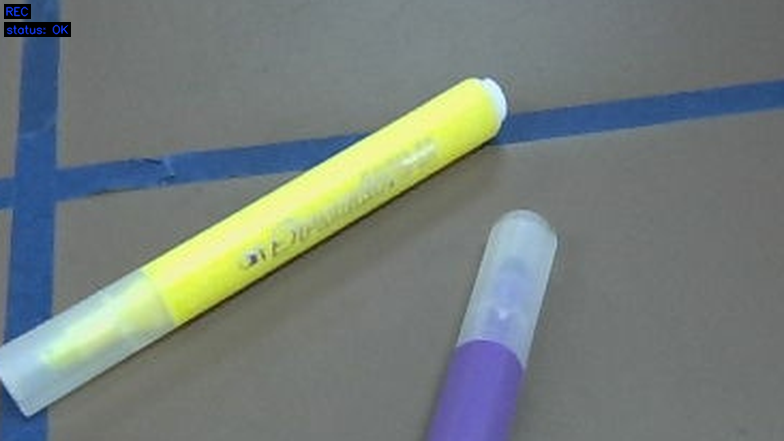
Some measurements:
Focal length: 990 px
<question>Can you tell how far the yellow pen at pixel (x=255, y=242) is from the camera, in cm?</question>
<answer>21.5 centimetres.</answer>
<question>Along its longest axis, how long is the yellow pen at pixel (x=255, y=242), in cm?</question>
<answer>12.9 centimetres.</answer>
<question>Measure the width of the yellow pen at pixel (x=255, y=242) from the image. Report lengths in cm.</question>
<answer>1.5 centimetres.</answer>
